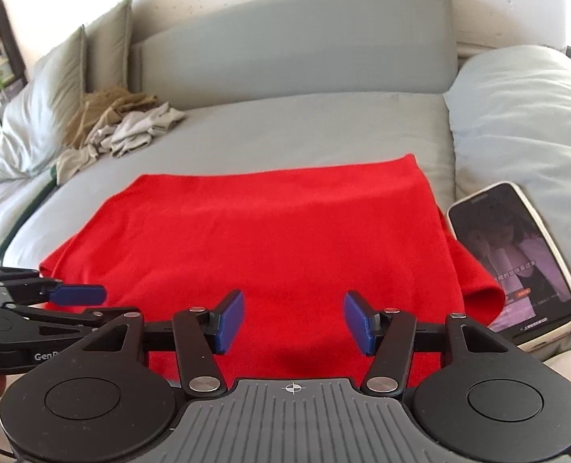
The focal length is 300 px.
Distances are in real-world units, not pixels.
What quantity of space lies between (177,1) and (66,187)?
66.5cm

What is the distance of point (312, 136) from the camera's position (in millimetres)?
449

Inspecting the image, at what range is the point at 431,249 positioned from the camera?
20.6 centimetres

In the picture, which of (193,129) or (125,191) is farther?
(193,129)

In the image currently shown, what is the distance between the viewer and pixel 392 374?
0.061 meters

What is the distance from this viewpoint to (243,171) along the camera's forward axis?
0.414 meters

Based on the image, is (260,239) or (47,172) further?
(47,172)

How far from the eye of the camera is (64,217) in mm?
444

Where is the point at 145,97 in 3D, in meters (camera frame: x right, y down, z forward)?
(-0.404, -0.384, 0.738)

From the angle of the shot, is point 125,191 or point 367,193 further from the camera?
point 125,191

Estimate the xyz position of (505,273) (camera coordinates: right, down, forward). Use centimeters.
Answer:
(17.2, 3.3, 18.9)

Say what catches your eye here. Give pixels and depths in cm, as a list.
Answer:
- phone (520, 257): 18.7 cm

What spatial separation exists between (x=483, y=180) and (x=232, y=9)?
0.711 metres

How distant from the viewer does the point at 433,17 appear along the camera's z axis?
0.446 metres

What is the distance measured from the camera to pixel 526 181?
222mm

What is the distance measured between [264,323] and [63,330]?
0.134 meters

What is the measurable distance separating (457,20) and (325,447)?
0.833 metres

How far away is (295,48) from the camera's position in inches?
23.17
